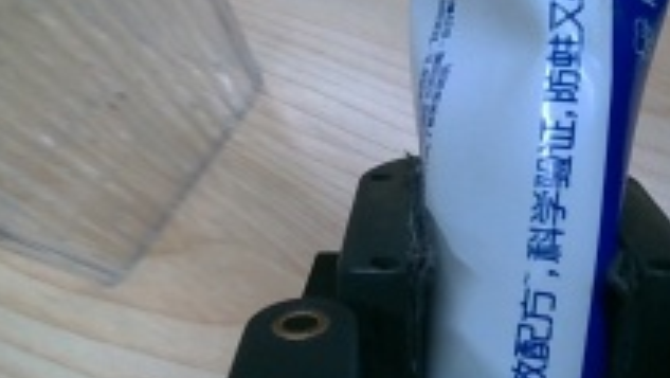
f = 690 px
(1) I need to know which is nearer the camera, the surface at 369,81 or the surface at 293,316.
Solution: the surface at 293,316
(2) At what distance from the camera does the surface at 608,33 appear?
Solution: 6.6 cm
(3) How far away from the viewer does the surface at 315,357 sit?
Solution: 6.8 cm
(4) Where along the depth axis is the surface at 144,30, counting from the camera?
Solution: 16.2 cm
